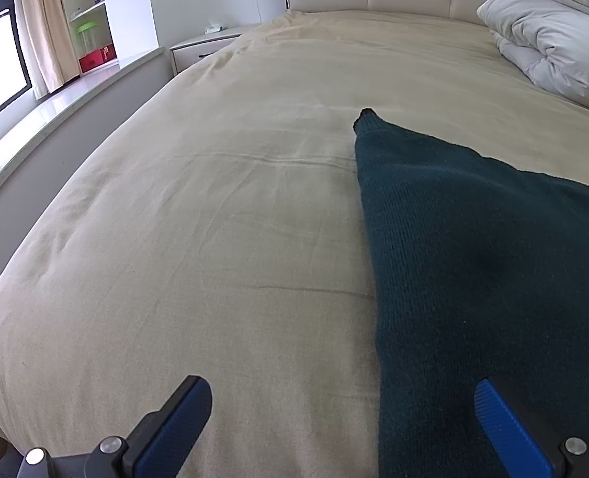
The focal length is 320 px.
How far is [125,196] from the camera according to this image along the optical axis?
318mm

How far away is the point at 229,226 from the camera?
25.7 cm

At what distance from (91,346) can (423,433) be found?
0.720 ft

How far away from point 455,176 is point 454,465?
0.584 ft

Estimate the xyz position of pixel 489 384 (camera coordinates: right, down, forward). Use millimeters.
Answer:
(65, 48, 86)

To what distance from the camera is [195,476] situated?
0.130m

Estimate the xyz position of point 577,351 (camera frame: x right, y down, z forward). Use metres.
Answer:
(0.143, 0.053, 0.110)

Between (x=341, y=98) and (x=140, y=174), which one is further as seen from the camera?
(x=341, y=98)

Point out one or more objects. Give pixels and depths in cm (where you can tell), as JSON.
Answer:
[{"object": "beige bed", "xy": [216, 213], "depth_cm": 27.1}, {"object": "window ledge", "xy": [1, 141]}, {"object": "dark green knitted garment", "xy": [498, 287], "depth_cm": 14.5}]

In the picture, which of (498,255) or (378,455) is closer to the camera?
(378,455)

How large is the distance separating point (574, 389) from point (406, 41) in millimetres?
918

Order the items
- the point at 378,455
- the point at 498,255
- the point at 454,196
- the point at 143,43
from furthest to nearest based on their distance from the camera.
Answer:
the point at 143,43 → the point at 454,196 → the point at 498,255 → the point at 378,455

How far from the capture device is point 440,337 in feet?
0.436

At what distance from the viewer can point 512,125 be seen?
36.1 cm

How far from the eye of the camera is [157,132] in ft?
1.394

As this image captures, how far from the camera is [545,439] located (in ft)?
0.170

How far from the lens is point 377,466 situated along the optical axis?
0.124m

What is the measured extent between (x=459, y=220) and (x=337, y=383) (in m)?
0.117
